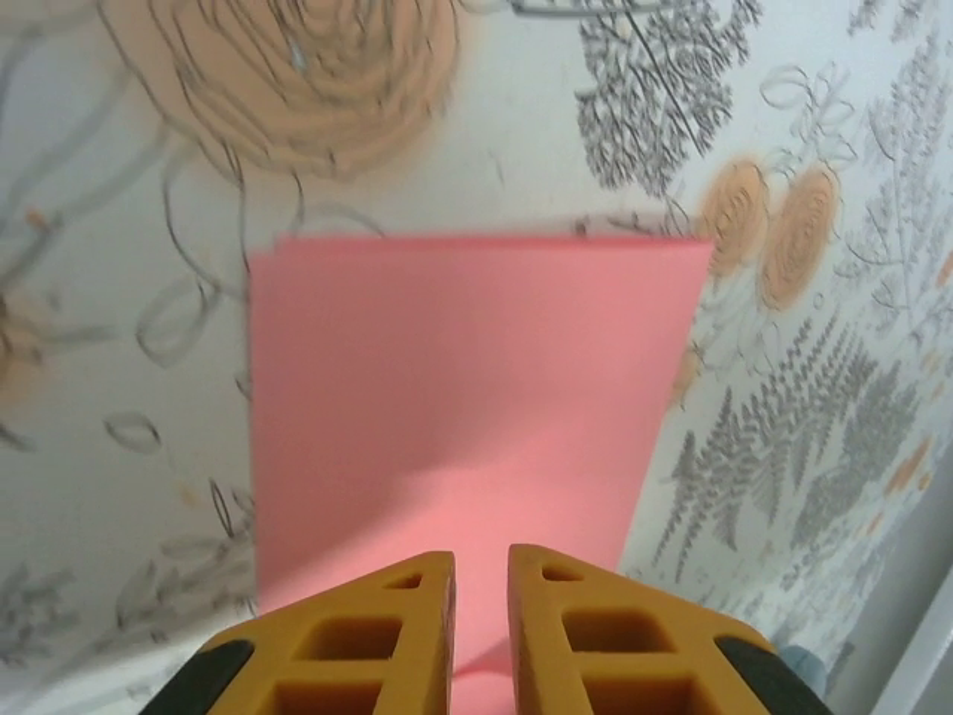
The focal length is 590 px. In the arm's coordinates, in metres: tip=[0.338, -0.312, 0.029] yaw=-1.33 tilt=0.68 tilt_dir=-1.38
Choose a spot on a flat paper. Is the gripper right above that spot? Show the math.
Flat paper: at (462, 389)
Spot straight below the gripper: (416, 514)
Gap right in the image ~ 0.011 m
Gap up in the image ~ 0.023 m
Image right, in the arm's axes = (cos(yaw), sin(yaw)) = (cos(-1.33), sin(-1.33)) = (0.238, -0.971)
Image up, in the arm's axes = (-sin(yaw), cos(yaw)) = (0.971, 0.238)
Move = gap right * image right + gap up * image up = 0.011 * (0.238, -0.971) + 0.023 * (0.971, 0.238) = (0.025, -0.005) m
Goal = tip + move = (0.338, -0.312) + (0.025, -0.005) = (0.363, -0.317) m
Length of the move = sqrt(0.025**2 + (-0.005)**2) = 0.025 m
Lined up (within 0.02 m)? 0.025 >= 0.02, so no
